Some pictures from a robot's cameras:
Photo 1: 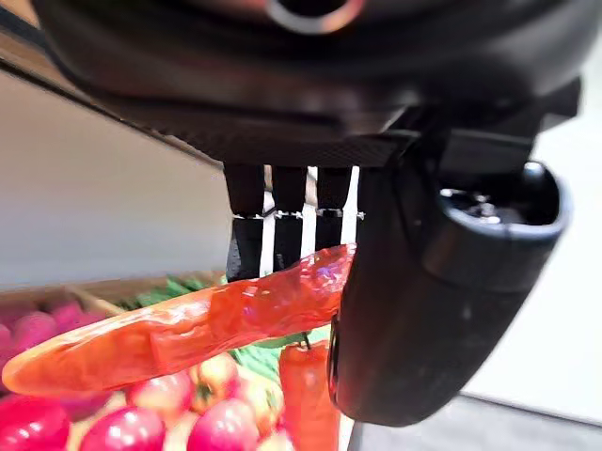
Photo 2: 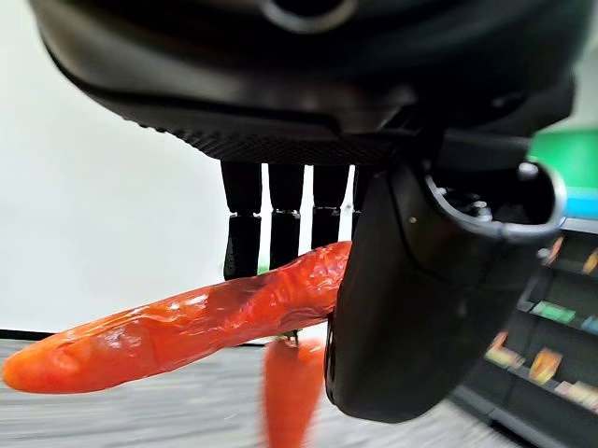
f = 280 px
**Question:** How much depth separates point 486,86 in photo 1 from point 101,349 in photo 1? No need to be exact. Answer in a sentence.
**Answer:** Point 101,349 in photo 1 is farther from the camera than point 486,86 in photo 1 by 3 in.

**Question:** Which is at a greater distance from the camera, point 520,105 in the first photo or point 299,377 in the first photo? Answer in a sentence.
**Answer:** Comparing point 520,105 in the first photo with point 299,377 in the first photo, the object at greater depth is point 299,377 in the first photo.

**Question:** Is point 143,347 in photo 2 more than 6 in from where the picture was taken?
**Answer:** no

